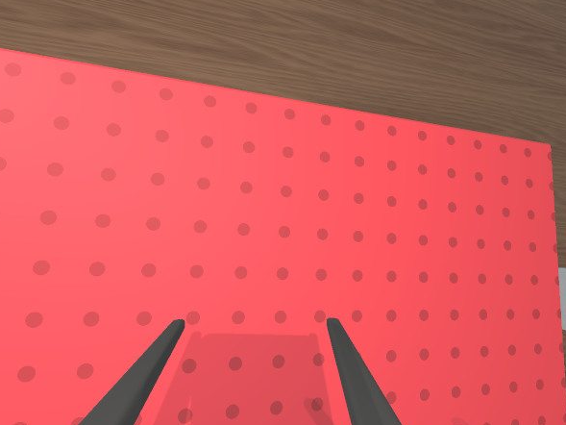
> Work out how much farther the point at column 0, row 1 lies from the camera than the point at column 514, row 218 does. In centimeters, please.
57.0 cm
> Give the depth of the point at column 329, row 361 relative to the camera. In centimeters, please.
17.0 cm
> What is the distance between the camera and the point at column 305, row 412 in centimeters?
16.4 cm
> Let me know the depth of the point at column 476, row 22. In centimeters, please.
124.3 cm
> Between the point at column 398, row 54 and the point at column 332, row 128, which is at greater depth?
The point at column 398, row 54
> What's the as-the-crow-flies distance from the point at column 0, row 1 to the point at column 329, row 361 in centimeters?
115.3 cm
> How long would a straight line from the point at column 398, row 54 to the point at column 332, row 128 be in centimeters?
114.0 cm
